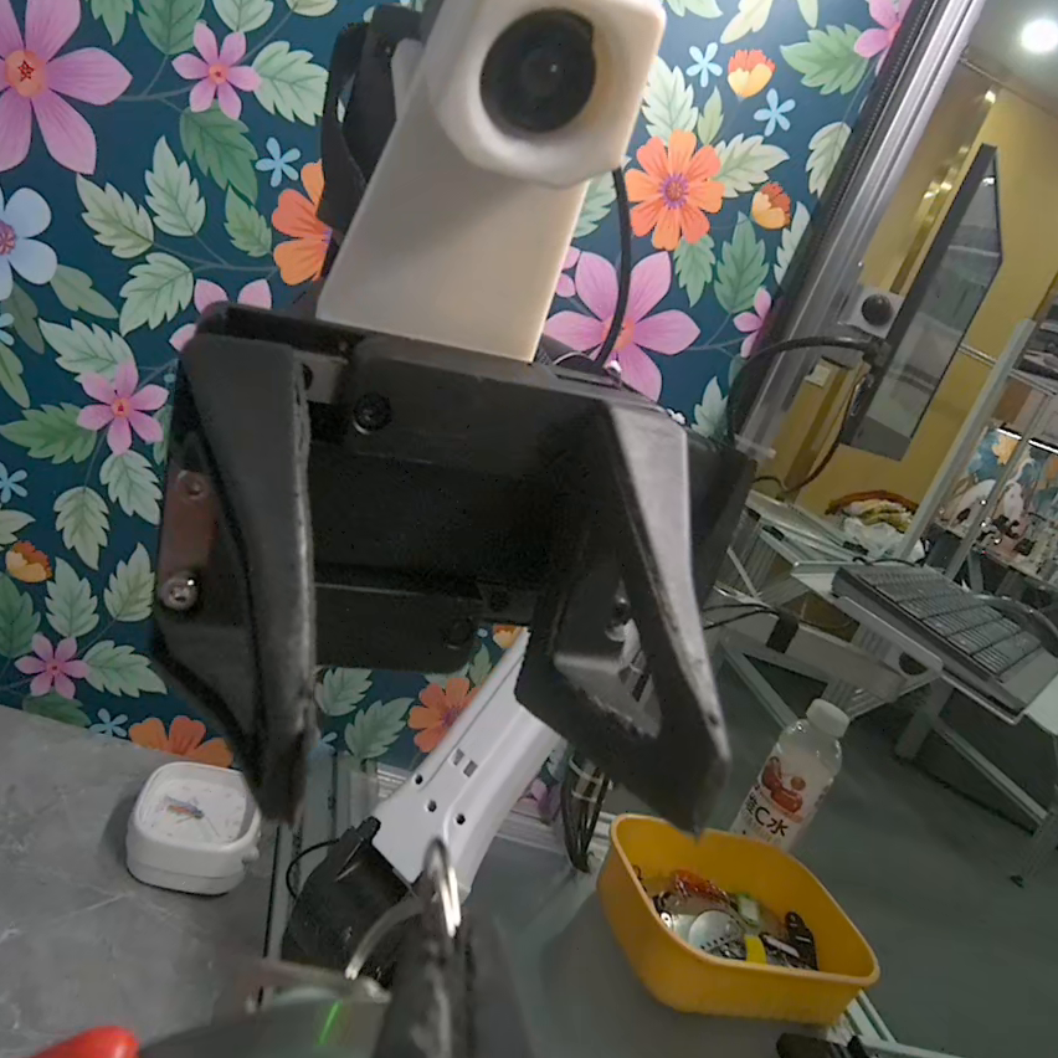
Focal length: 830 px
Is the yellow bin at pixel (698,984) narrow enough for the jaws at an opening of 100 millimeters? no
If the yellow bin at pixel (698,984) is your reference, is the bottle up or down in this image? up
